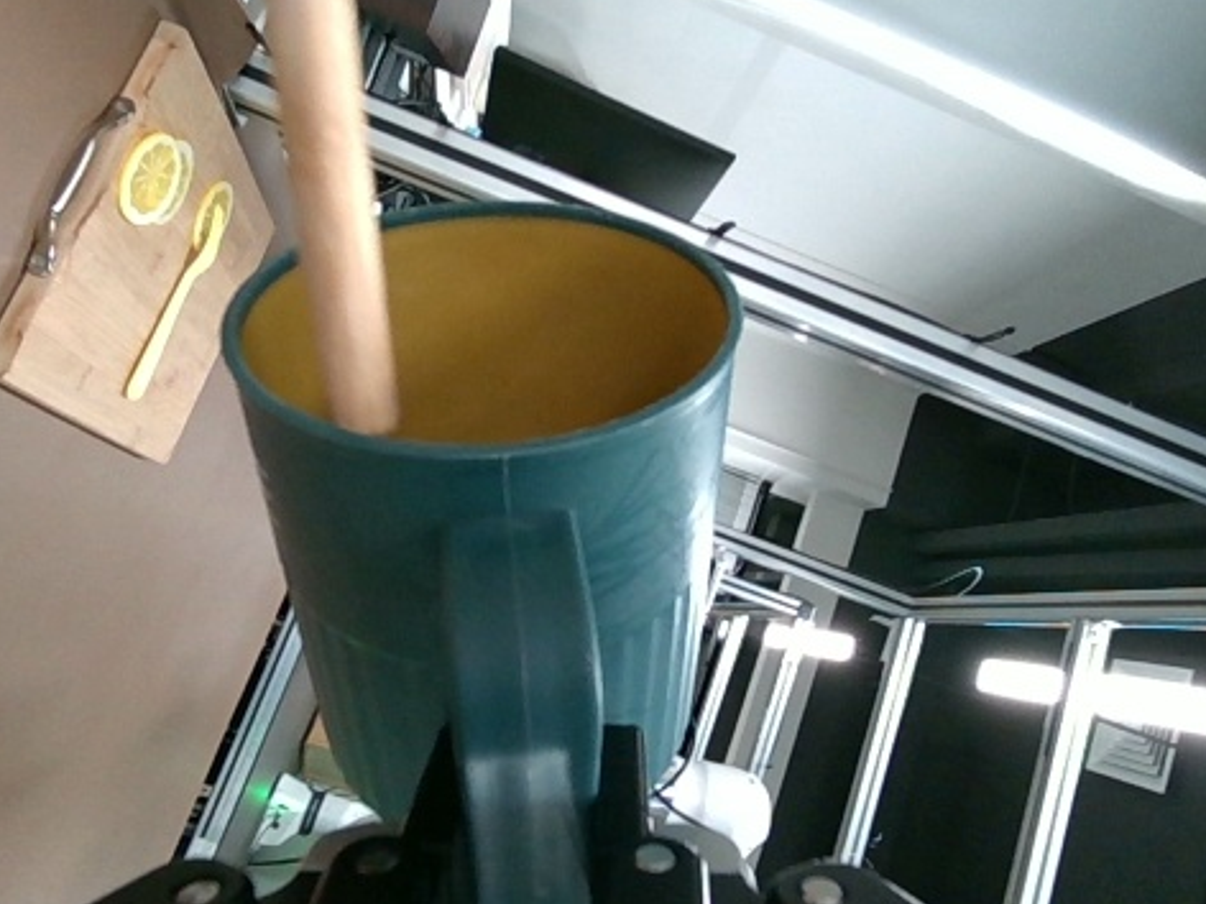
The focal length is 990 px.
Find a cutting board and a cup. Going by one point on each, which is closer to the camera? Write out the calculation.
Cutting board: pixel (123, 282), depth ≈ 64.7 cm
Cup: pixel (504, 524), depth ≈ 12.7 cm
Comparison: 12.7 < 64.7
Closer to the camera: cup
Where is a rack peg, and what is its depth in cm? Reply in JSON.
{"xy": [325, 116], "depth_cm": 11.3}
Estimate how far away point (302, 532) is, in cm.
14.0
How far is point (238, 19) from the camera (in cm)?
70.0
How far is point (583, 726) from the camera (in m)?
0.118
